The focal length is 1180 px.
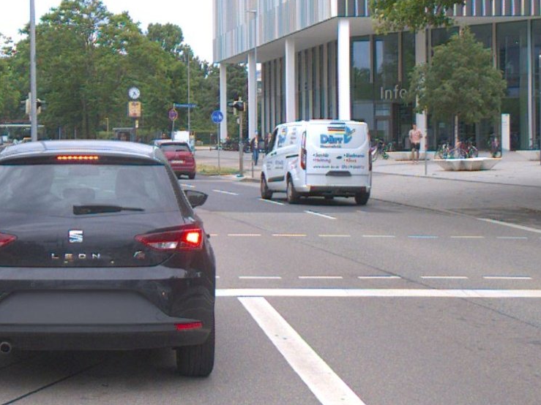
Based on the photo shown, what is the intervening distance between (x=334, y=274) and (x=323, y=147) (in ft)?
50.2

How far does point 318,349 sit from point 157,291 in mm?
2148

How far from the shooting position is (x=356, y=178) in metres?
28.3

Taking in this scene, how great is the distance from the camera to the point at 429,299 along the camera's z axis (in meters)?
11.3

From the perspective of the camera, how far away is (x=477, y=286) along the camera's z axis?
1227 centimetres

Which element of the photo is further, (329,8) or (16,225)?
(329,8)

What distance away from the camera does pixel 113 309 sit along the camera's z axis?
22.1ft

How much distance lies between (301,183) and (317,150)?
34.6 inches

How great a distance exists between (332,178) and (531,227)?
7.81 m

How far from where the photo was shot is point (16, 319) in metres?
6.73

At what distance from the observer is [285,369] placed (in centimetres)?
782

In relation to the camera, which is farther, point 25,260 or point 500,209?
point 500,209

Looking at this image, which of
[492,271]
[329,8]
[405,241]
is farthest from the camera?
[329,8]

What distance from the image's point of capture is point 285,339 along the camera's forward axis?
900 centimetres

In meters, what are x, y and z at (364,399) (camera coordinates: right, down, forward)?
(0.53, 1.08, 6.99)

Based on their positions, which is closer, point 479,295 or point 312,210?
point 479,295

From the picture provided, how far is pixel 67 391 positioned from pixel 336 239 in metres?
11.6

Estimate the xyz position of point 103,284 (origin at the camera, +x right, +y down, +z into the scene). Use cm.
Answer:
(-96, 45, 675)

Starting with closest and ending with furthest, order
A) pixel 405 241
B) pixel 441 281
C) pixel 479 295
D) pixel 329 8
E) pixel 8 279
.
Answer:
pixel 8 279 < pixel 479 295 < pixel 441 281 < pixel 405 241 < pixel 329 8

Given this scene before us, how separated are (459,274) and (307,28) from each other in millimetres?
66779

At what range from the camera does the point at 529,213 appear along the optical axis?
25.3 m

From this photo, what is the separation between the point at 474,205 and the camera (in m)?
27.6

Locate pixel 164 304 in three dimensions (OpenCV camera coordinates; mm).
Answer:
(-615, 567, 6873)
